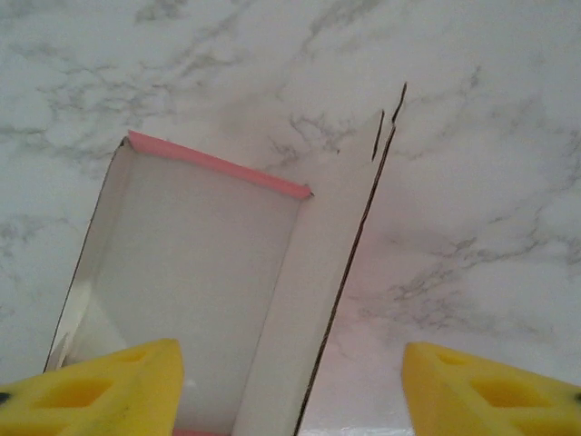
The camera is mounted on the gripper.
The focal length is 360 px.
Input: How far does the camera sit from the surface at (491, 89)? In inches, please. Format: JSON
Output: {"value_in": 9.9}
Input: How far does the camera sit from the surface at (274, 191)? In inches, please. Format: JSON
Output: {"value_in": 10.7}
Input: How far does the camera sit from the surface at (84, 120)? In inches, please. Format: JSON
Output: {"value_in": 15.4}
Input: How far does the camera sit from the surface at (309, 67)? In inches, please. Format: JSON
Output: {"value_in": 11.9}
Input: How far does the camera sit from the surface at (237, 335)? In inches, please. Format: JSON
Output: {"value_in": 10.5}
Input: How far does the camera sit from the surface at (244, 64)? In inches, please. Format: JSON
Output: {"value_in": 12.7}
